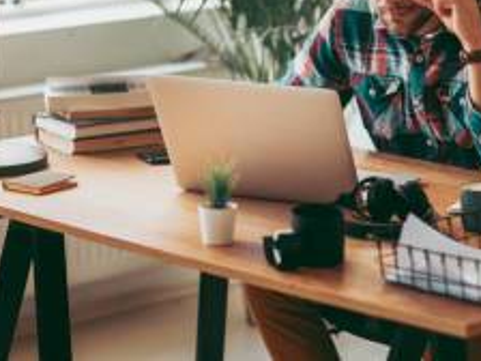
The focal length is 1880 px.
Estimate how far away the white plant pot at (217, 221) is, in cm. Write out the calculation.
Endpoints: (210, 204), (210, 246)
Real span: about 6.5 cm
Span in pixels = 246 - 204 = 42 px
Depth = focal length * real span / span in pixels = 1880 * 6.5 / 42 = 291.0 cm
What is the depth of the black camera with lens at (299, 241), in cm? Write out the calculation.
Endpoints: (262, 237), (345, 237)
Real span: about 12.1 cm
Span in pixels = 345 - 262 = 83 px
Depth = focal length * real span / span in pixels = 1880 * 12.1 / 83 = 274.1 cm
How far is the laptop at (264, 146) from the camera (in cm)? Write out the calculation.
Endpoints: (161, 131), (351, 148)
Real span: about 31.5 cm
Span in pixels = sqrt((351 - 161)^2 + (148 - 131)^2) = 191 px
Depth = focal length * real span / span in pixels = 1880 * 31.5 / 191 = 310.1 cm
